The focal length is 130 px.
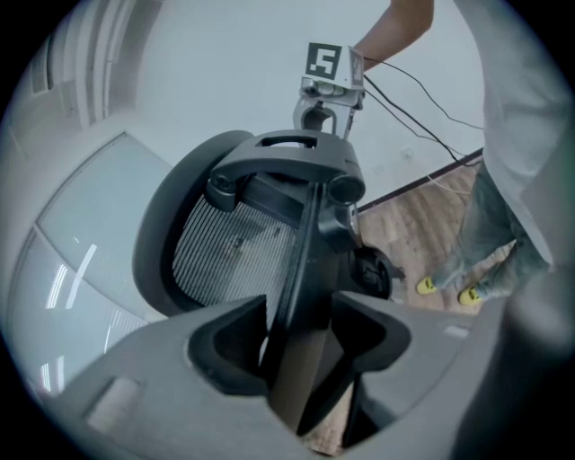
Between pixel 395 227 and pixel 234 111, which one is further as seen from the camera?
pixel 395 227

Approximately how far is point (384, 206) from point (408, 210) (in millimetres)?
206

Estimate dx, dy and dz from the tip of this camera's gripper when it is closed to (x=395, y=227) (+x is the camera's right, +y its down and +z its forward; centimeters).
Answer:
(80.3, -6.4, 80.4)

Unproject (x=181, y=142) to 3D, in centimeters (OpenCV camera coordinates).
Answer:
(-105.7, -82.7, 94.4)

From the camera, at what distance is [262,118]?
78.6 cm

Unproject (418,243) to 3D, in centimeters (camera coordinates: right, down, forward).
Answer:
(88.2, 9.8, 74.6)

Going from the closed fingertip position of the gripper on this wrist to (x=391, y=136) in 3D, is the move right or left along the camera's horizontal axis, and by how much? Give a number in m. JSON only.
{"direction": "right", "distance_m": 0.682}

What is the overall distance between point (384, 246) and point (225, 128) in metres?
1.526

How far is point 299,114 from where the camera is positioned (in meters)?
0.208

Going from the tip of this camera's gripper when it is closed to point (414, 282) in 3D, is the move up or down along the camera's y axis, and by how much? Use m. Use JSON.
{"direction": "down", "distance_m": 0.288}

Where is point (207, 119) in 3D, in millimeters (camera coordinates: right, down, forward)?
(-675, -869, 798)

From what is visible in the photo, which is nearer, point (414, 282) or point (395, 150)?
point (414, 282)

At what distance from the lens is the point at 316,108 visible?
19.6 centimetres

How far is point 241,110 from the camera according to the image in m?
0.750

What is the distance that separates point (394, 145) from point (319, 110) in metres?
0.953

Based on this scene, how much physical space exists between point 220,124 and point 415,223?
1678mm

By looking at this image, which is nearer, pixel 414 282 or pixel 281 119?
pixel 414 282

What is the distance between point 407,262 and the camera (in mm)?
740

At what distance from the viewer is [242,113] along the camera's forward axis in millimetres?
764

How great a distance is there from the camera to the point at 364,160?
0.899 meters

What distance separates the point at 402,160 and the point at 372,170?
25.2cm

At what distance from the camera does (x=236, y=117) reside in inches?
30.95

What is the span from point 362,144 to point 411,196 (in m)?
0.624

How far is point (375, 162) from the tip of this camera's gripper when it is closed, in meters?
1.146

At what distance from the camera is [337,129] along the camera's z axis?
191 mm
